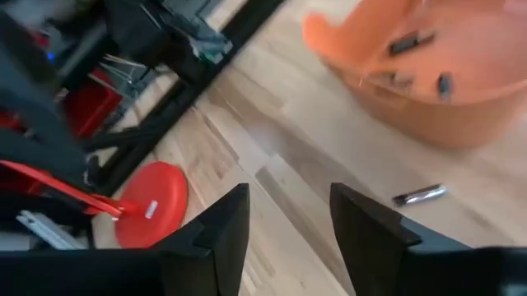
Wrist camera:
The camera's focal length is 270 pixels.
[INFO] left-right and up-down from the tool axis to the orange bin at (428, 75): right by 164 mm; up by 29 mm
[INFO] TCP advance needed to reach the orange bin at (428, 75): 205 mm
